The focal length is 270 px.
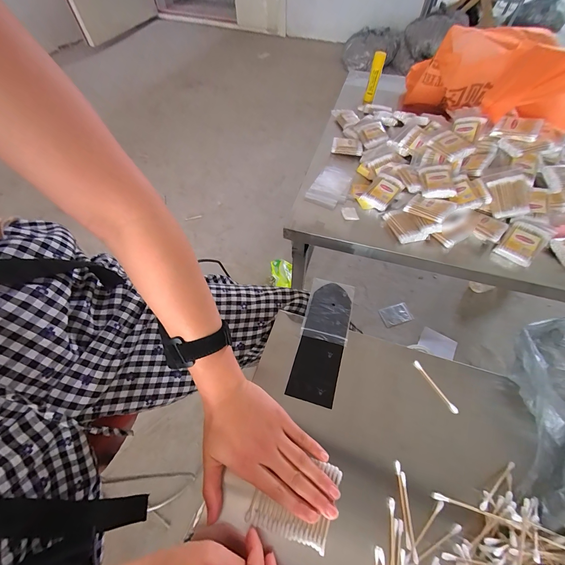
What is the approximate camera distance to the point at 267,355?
2.355 feet

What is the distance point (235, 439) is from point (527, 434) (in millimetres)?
373

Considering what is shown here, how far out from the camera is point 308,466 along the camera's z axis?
0.944 ft

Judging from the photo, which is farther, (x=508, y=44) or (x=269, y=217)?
(x=269, y=217)

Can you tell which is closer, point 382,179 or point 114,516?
point 114,516

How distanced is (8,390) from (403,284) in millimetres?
1060

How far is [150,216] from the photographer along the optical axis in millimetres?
236

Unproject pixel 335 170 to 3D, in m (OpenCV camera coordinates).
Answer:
(0.124, -0.263, 0.633)

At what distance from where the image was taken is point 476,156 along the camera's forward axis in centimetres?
55.5

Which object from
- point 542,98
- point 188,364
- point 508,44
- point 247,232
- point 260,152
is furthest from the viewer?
point 260,152

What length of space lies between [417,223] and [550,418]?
34.0cm

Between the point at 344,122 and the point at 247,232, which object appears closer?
the point at 344,122

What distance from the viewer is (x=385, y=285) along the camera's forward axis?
101.7 cm

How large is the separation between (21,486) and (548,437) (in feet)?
1.854

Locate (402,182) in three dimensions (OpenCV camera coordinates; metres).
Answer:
(0.247, -0.206, 0.555)

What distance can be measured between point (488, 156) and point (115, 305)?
714 mm

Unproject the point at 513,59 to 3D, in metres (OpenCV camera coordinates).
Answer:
(0.443, -0.430, 0.518)

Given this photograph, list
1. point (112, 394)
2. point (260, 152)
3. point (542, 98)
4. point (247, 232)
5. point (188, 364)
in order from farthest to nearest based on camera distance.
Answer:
1. point (260, 152)
2. point (247, 232)
3. point (542, 98)
4. point (112, 394)
5. point (188, 364)

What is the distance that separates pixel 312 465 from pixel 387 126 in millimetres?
757

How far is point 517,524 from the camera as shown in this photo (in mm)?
255

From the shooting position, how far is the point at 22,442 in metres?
0.263

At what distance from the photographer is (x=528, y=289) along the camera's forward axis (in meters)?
0.478

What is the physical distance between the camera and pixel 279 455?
28.9cm
